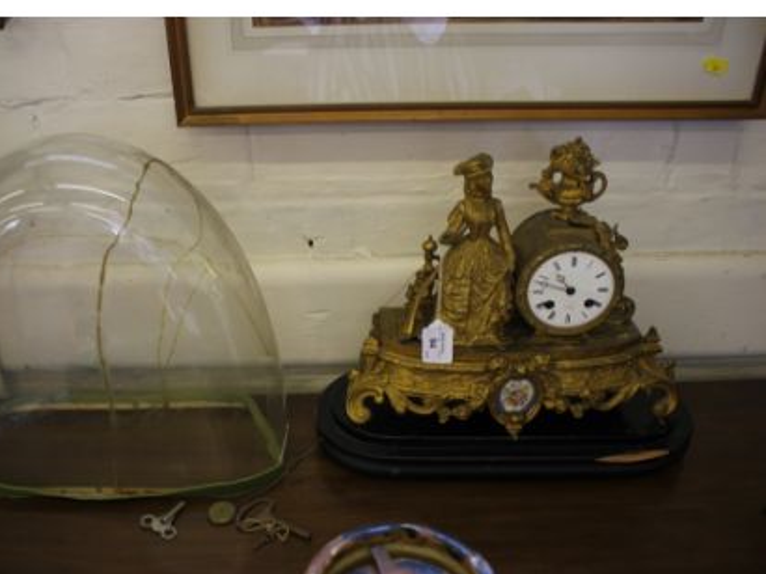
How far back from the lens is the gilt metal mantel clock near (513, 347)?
1116 millimeters
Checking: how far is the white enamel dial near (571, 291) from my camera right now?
1096 millimeters
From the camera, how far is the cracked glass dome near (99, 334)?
1128 millimeters
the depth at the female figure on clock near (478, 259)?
1085 millimeters
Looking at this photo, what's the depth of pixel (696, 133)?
1197 millimeters
